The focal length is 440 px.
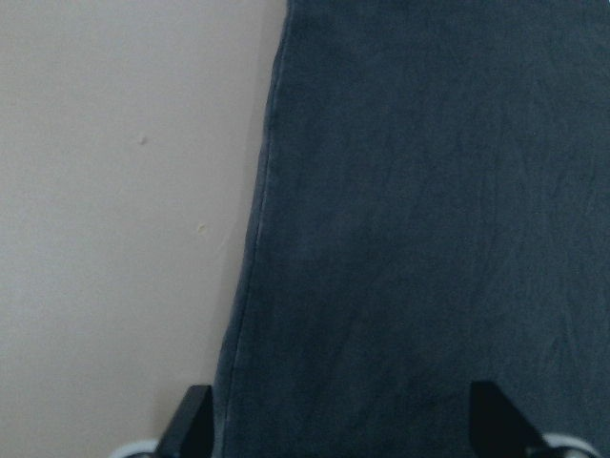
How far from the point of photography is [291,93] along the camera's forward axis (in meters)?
0.239

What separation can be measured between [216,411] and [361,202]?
121 mm

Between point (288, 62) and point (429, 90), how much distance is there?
82mm

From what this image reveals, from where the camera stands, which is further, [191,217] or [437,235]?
[437,235]

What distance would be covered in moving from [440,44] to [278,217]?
147 mm

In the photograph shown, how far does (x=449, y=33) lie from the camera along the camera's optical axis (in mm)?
267

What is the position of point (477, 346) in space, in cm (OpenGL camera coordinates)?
(8.7, -5.8, -22.3)

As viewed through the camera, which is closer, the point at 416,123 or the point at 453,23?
the point at 416,123

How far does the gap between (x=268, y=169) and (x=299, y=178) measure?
0.017m

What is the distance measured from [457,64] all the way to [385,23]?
1.94 inches

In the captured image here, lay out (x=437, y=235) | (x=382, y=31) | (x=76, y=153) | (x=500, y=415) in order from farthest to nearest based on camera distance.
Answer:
(x=382, y=31), (x=437, y=235), (x=76, y=153), (x=500, y=415)

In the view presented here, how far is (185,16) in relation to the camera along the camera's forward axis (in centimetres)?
23.2

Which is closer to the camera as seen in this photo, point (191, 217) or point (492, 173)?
point (191, 217)

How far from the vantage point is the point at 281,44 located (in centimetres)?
24.6

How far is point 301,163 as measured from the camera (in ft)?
0.749

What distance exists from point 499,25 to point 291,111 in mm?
149

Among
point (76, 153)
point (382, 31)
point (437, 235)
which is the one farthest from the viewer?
point (382, 31)

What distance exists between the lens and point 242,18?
239mm

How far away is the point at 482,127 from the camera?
0.257 meters

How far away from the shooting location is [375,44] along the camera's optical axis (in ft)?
0.836

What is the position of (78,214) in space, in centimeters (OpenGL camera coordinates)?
(-10.0, 0.8, -19.5)

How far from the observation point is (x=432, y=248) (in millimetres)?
231

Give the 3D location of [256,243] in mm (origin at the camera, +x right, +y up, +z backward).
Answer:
(-23, -6, -213)
